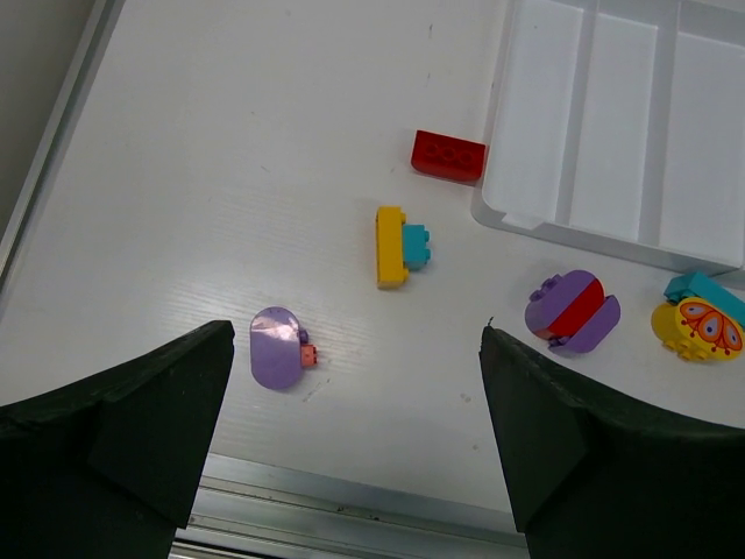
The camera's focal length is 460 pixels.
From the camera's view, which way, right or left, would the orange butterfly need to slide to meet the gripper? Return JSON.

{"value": "left"}

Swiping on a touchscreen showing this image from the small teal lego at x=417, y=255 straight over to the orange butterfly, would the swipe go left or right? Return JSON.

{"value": "right"}

